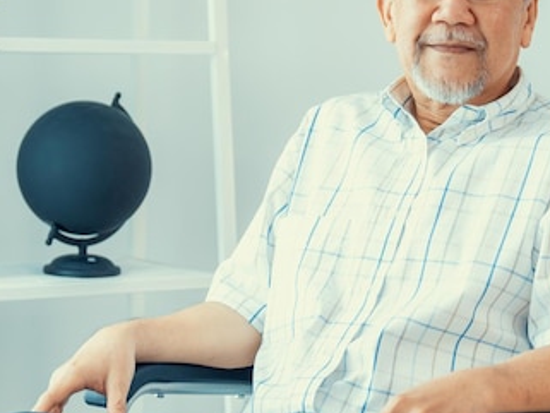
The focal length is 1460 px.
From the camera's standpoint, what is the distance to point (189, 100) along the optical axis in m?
3.00

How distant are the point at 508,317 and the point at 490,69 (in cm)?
35

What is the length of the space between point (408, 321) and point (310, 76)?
129 centimetres

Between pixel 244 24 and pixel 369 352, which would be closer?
pixel 369 352

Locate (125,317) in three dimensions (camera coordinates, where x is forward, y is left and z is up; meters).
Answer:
(3.01, 0.31, -0.23)

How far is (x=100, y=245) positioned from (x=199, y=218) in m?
0.22

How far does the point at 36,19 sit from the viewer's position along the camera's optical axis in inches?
115

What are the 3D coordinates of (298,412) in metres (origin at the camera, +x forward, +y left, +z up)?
(1.83, -0.03, -0.26)

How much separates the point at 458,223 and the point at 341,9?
3.97ft

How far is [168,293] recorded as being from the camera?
3038 millimetres

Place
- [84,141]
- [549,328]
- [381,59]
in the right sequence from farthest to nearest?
[381,59], [84,141], [549,328]

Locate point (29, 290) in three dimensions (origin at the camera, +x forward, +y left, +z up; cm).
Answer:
(247, 42, -14)

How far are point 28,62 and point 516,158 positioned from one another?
1.35 meters

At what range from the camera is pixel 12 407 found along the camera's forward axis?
2.98 m

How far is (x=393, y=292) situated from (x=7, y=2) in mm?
1348

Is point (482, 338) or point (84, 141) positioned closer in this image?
point (482, 338)

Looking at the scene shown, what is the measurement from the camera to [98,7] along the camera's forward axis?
9.68ft

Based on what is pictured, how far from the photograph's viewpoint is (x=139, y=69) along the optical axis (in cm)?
291

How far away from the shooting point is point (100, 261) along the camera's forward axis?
258 centimetres

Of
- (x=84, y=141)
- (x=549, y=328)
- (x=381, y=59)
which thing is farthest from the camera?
(x=381, y=59)

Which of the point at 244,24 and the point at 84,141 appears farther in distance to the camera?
the point at 244,24

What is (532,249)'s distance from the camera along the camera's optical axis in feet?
5.80

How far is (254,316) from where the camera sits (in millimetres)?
2009
